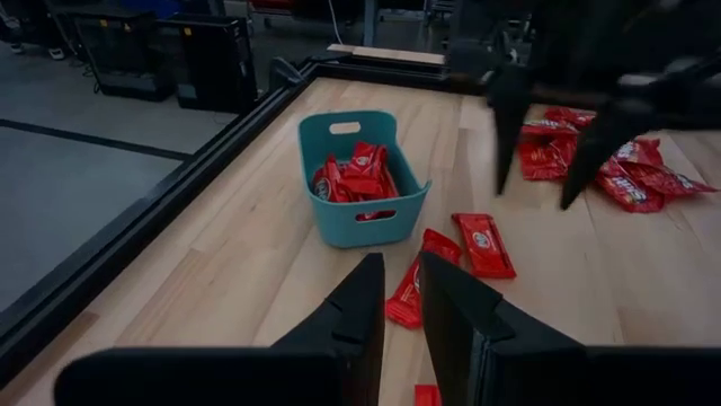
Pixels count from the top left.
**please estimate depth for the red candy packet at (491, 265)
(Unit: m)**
~0.298 metres.

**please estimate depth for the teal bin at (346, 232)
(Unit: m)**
~0.301 metres.

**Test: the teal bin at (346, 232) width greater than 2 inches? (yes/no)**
Yes.

